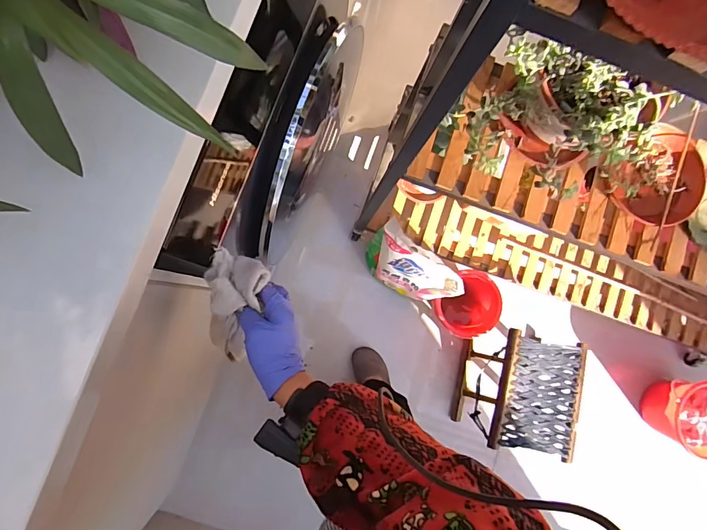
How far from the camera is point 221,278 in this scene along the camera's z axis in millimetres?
502

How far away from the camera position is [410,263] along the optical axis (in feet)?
3.478

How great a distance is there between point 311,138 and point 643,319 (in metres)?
1.089

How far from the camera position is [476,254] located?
1188 mm

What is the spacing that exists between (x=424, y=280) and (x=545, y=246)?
39.8 cm

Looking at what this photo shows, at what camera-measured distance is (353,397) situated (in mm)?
436

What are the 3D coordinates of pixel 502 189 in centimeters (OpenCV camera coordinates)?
(24.8, -12.6, 68.3)

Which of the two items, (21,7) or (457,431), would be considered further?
(457,431)

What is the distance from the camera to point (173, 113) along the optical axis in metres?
0.267

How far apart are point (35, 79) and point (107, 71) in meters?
0.056

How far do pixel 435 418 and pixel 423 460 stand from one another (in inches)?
37.94

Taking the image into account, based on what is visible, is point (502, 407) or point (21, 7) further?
point (502, 407)

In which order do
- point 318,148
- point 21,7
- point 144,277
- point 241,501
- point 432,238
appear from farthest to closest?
point 241,501 → point 432,238 → point 318,148 → point 144,277 → point 21,7

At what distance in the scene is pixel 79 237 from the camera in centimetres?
52.7

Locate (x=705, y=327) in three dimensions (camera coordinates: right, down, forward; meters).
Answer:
(1.057, 0.187, 1.234)

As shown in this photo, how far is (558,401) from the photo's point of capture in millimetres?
1035

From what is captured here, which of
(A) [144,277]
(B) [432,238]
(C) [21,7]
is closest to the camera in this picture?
(C) [21,7]

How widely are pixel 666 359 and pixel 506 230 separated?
734mm

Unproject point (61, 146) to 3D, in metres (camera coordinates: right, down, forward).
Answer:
(-0.214, -0.087, 0.302)

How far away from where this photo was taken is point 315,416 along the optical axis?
41.4 centimetres

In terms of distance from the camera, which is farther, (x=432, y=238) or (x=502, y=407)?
(x=432, y=238)

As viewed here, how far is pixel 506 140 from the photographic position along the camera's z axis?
2.262ft

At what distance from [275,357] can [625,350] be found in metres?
1.369
